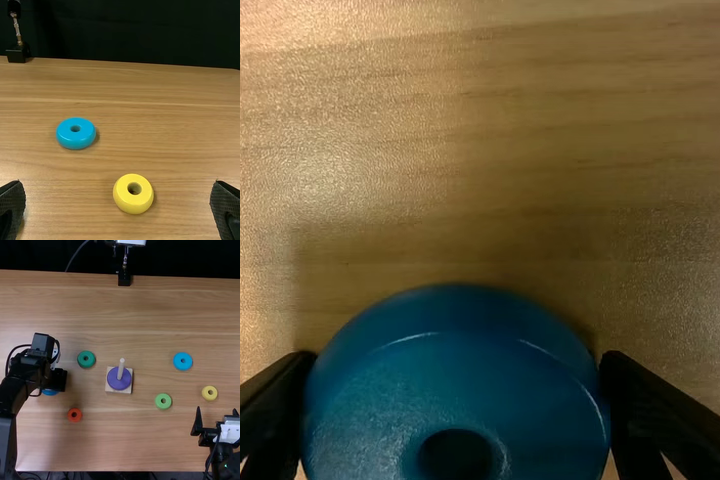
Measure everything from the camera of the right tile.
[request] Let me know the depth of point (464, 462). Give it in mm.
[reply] 86 millimeters
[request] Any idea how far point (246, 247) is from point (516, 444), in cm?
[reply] 6.9 centimeters
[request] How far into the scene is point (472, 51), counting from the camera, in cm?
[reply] 7.3 centimeters
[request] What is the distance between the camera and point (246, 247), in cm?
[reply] 8.1 centimeters
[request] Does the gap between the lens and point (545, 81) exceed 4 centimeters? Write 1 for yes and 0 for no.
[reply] 1
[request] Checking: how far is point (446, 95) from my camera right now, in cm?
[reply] 7.5 centimeters
